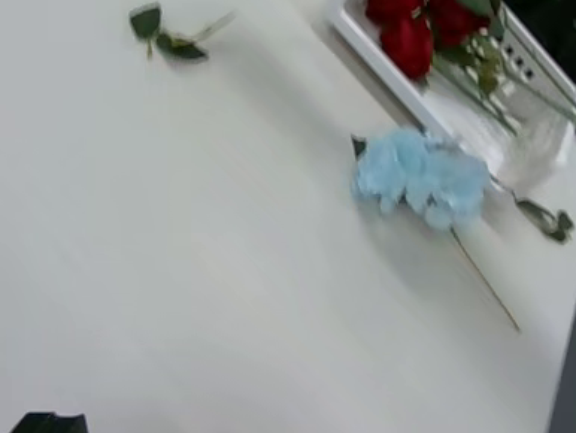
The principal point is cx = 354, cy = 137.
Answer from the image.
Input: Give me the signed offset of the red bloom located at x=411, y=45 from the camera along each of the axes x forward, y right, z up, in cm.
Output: (77.6, 7.5, 12.2)
